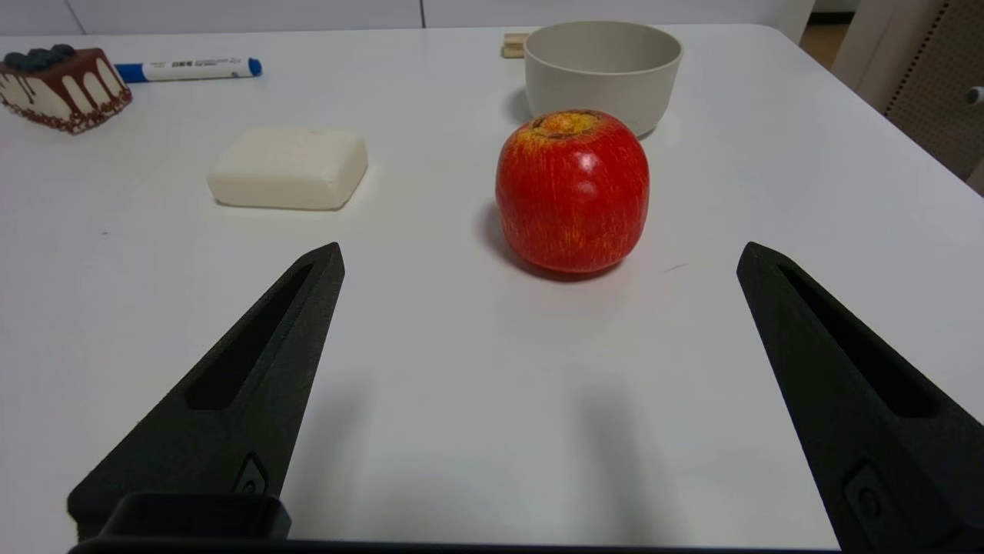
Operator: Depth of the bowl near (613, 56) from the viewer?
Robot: approx. 413 mm
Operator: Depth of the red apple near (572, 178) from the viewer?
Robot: approx. 221 mm
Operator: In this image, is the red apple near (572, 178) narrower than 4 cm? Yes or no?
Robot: no
